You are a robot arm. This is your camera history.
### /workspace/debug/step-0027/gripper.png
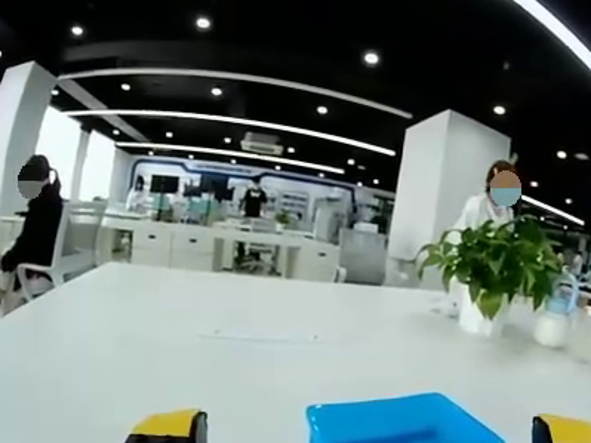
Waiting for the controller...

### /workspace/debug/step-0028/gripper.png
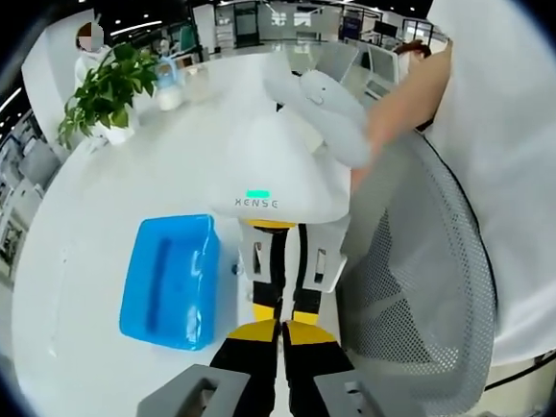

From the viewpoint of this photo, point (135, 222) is 0.3 m away.
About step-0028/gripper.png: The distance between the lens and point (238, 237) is 0.3 m.
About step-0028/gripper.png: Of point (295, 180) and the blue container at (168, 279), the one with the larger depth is the blue container at (168, 279).
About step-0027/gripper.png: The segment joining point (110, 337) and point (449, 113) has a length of 3.4 m.
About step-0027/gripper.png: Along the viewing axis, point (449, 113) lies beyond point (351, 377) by 2.5 m.
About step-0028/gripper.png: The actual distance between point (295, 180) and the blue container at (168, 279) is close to 0.3 m.
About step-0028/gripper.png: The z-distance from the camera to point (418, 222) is 0.2 m.
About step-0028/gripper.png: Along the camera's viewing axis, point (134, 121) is 0.5 m out.
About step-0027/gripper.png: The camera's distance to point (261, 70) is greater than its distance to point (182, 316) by 2.7 m.
